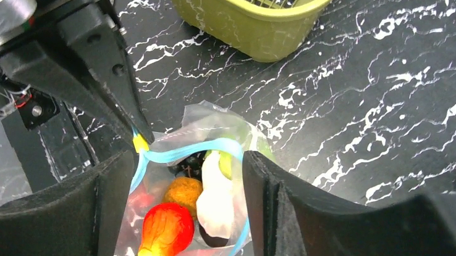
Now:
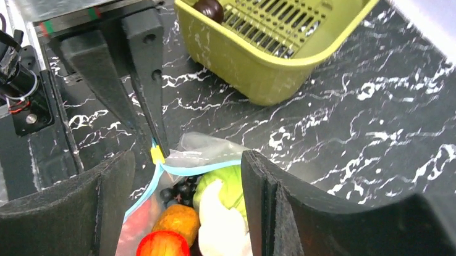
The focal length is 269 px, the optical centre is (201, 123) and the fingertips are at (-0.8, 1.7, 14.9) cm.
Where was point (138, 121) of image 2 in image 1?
[112, 116]
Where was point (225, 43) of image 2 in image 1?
[218, 1]
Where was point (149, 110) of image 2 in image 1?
[120, 103]
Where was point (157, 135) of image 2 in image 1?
[135, 125]
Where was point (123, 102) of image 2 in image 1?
[89, 102]
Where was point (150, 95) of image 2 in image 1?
[117, 89]
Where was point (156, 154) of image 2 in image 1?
[138, 143]
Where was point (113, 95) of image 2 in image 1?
[77, 98]
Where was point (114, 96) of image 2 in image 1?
[77, 98]
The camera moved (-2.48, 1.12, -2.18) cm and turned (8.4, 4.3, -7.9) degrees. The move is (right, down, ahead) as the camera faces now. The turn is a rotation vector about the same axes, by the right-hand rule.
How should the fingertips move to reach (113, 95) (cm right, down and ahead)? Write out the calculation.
Match in image 1: (77, 98)
Lens distortion: small
Without the rotation = (77, 98) rotated by (-8.4, -4.3, 7.9) degrees = (55, 118)
Shift in x = 55 - 113 = -58 px
Pixels from centre = 55 - 201 = -146 px
Depth = (focal length * move right - pixels from centre * move ahead) / shift = (269 * (-2.48) - (-146) * (-2.18)) / (-58) = (-667.12 - 318.28) / (-58) = -985.4 / (-58) = 17.0 cm
Right of the camera = (x - centre x) * depth / focal length = (113 - 201) * 17.0 / 269 = -5.6 cm
Down from the camera = (y - centre y) * depth / focal length = (95 - 123) * 17.0 / 269 = -1.8 cm
From the fingertips = (right, down, depth) - fingertips = (-5.6, -1.8, 17.0) - (-0.8, 1.7, 14.9) = (-4.8, -3.5, 2.1) cm
Between the fingers? no
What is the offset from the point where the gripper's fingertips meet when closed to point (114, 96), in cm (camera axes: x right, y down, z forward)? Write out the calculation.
Match in image 1: (77, 98)
Lens distortion: small
Without the rotation = (77, 98) rotated by (-8.4, -4.3, 7.9) degrees = (55, 118)
Shift in x = 55 - 114 = -59 px
Pixels from centre = 55 - 201 = -146 px
Depth = (focal length * move right - pixels from centre * move ahead) / shift = (269 * (-2.48) - (-146) * (-2.18)) / (-59) = (-667.12 - 318.28) / (-59) = -985.4 / (-59) = 16.7 cm
Right of the camera = (x - centre x) * depth / focal length = (114 - 201) * 16.7 / 269 = -5.4 cm
Down from the camera = (y - centre y) * depth / focal length = (96 - 123) * 16.7 / 269 = -1.7 cm
From the fingertips = (right, down, depth) - fingertips = (-5.4, -1.7, 16.7) - (-0.8, 1.7, 14.9) = (-4.6, -3.4, 1.8) cm
Between the fingers? no
